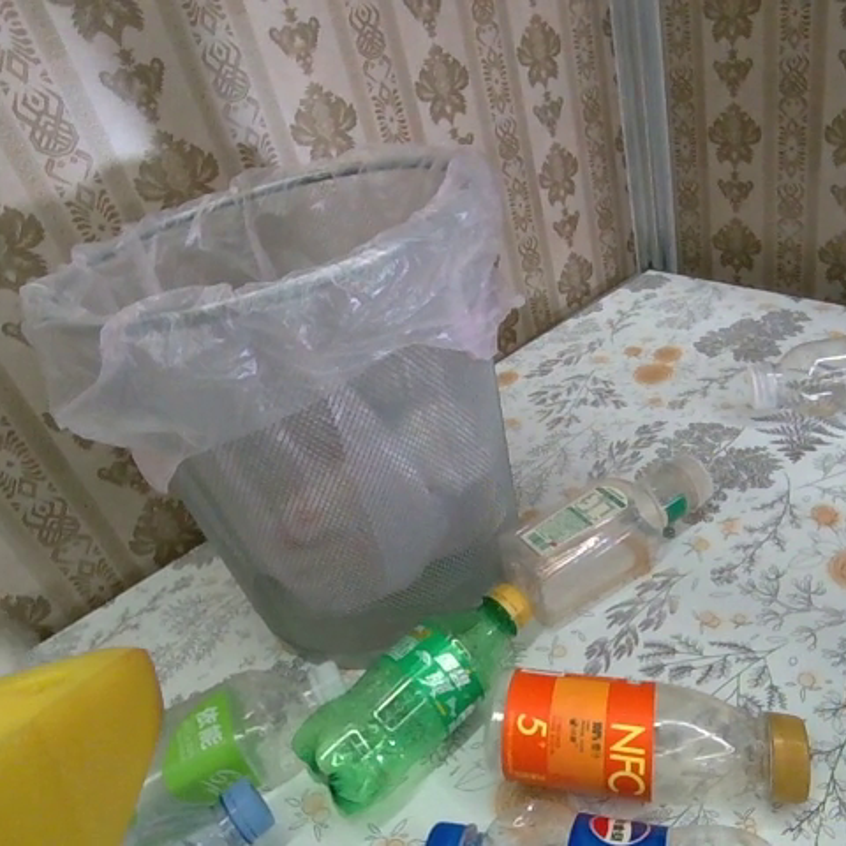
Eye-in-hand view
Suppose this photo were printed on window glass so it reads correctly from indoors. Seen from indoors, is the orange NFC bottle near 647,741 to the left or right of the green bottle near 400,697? right
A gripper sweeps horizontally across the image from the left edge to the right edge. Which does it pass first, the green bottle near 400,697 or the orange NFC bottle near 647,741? the green bottle
